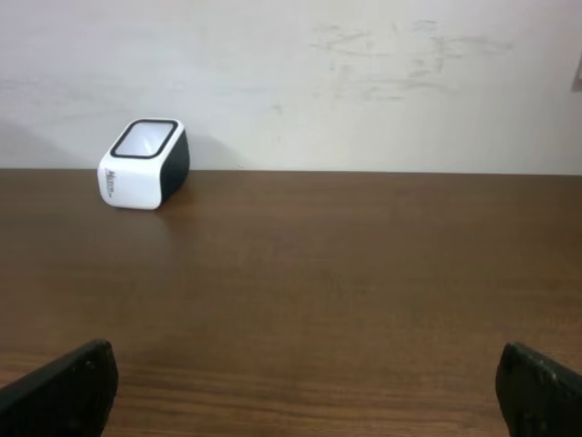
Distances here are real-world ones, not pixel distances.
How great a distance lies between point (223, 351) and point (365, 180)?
364 mm

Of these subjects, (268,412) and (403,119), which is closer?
(268,412)

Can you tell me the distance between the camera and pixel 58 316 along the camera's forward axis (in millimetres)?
356

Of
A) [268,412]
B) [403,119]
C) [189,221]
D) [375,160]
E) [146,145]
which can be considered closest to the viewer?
[268,412]

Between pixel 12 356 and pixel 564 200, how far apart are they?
2.086 feet

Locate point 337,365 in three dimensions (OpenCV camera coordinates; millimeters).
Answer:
(36, 112, 297)

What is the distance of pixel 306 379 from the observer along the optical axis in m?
0.29

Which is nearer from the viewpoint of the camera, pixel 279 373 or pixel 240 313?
pixel 279 373

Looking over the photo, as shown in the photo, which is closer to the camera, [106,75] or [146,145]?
[146,145]

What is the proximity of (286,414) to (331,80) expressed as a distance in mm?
442

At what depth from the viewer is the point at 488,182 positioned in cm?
57.0

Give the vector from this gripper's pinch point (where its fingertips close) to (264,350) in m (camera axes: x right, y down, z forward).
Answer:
(-0.023, 0.070, 0.218)

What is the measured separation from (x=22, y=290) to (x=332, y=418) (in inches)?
12.79

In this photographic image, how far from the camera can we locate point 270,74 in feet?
1.84

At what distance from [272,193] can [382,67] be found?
233 millimetres

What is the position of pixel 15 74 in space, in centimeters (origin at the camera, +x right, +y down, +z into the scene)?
(-41.3, -21.6, 59.9)

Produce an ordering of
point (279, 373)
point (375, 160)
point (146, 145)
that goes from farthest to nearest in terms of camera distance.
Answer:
point (375, 160) > point (146, 145) > point (279, 373)

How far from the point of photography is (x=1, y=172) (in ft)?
2.17

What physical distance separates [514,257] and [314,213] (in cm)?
23.4

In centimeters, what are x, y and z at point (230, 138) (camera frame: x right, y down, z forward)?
(-9.2, -12.3, 61.5)

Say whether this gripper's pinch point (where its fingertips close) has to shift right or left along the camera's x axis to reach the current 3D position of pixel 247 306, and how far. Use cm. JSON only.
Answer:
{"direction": "left", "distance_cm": 4.2}

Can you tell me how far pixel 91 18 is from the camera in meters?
0.55

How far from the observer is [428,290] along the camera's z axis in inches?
14.45

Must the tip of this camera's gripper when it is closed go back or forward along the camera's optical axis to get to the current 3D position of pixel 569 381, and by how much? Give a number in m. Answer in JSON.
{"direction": "back", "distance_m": 0.025}

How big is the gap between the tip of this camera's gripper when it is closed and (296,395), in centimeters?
20.2

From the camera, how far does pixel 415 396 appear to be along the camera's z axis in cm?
27.1

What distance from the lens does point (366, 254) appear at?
423 millimetres
